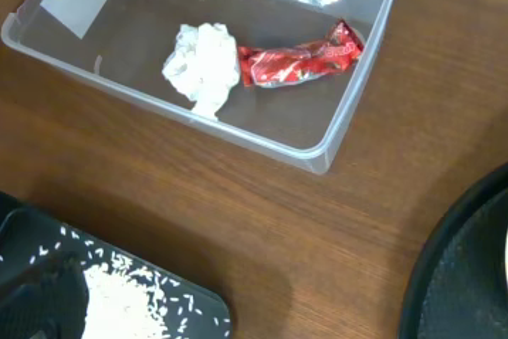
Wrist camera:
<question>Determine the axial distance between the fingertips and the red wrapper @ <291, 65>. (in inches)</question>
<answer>13.1 in</answer>
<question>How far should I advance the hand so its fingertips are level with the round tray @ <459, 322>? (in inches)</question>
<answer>6.9 in</answer>
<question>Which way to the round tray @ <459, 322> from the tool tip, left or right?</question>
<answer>Right</answer>
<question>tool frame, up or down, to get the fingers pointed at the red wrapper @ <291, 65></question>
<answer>Down</answer>
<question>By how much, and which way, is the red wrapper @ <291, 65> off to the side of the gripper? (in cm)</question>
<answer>Left: 2.1 cm</answer>
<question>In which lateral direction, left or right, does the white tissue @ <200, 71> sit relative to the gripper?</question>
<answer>Left</answer>
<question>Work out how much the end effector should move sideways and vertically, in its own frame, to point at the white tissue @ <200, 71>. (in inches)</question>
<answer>Left: 4.3 in, then down: 3.5 in</answer>
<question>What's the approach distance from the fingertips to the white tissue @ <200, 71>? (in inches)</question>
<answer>13.6 in</answer>
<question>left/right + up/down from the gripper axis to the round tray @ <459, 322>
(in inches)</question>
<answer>Right: 4.4 in, then down: 9.1 in</answer>
